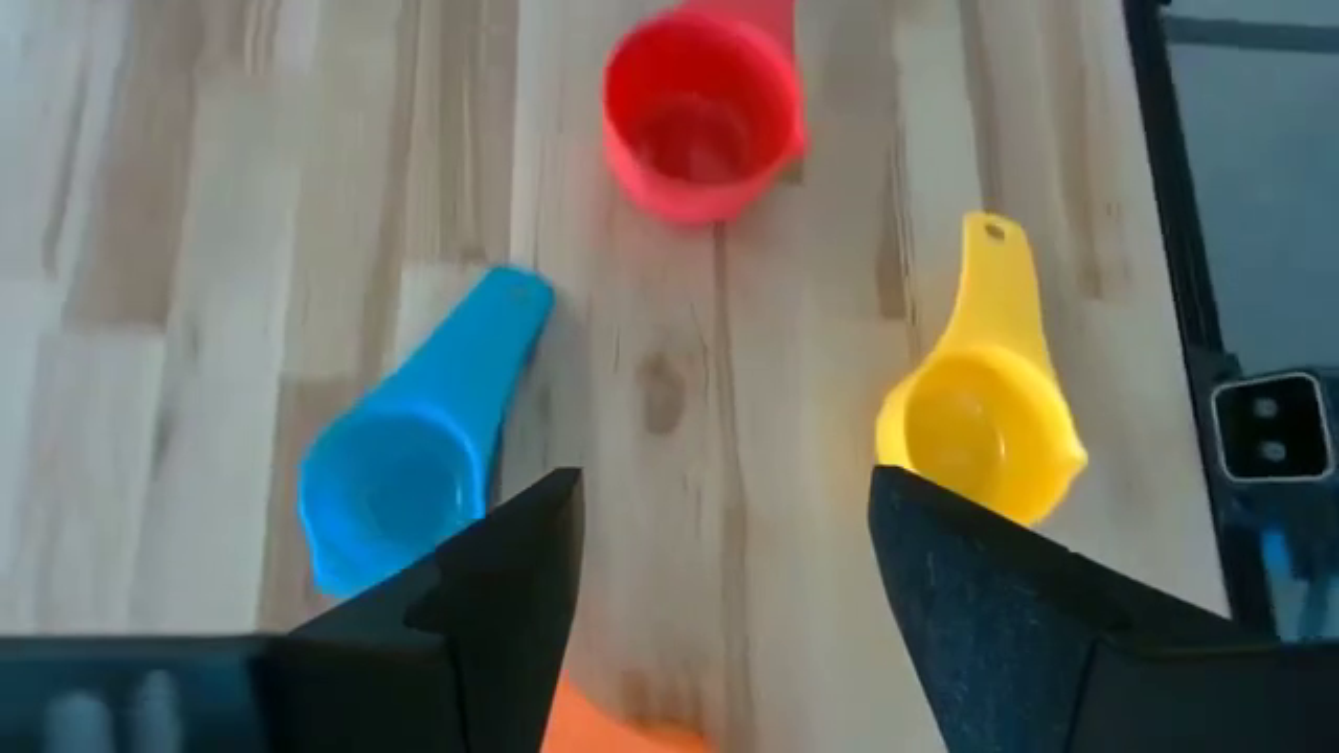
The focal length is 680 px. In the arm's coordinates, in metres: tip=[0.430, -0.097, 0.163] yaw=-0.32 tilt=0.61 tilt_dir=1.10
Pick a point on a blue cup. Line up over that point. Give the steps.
Blue cup: at (392, 488)
Going straight down, the gripper lands at: (655, 537)
Gap right in the image ≈ -0.099 m
Gap up in the image ≈ 0.017 m
Image right, in the arm's axes = (cos(yaw), sin(yaw)) = (cos(-0.32), sin(-0.32)) = (0.949, -0.315)
Image up, in the arm's axes = (-sin(yaw), cos(yaw)) = (0.315, 0.949)
Move = gap right · image right + gap up · image up = -0.099 · (0.949, -0.315) + 0.017 · (0.315, 0.949) = (-0.089, 0.047) m
Goal = tip + move = (0.430, -0.097) + (-0.089, 0.047) = (0.341, -0.050) m
Length of the move = √((-0.089)² + 0.047²) = 0.101 m
Lined up before moving (within 0.02 m)? 0.101 ≥ 0.02, so no
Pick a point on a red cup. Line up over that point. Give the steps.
Red cup: at (704, 107)
Going straight down, the gripper lands at: (655, 537)
Gap right in the image ≈ 0.019 m
Gap up in the image ≈ 0.191 m
Image right, in the arm's axes = (cos(yaw), sin(yaw)) = (cos(-0.32), sin(-0.32)) = (0.949, -0.315)
Image up, in the arm's axes = (-sin(yaw), cos(yaw)) = (0.315, 0.949)
Move = gap right · image right + gap up · image up = 0.019 · (0.949, -0.315) + 0.191 · (0.315, 0.949) = (0.078, 0.175) m
Goal = tip + move = (0.430, -0.097) + (0.078, 0.175) = (0.508, 0.078) m
Length of the move = √(0.078² + 0.175²) = 0.192 m
Lined up before moving (within 0.02 m)? 0.192 ≥ 0.02, so no
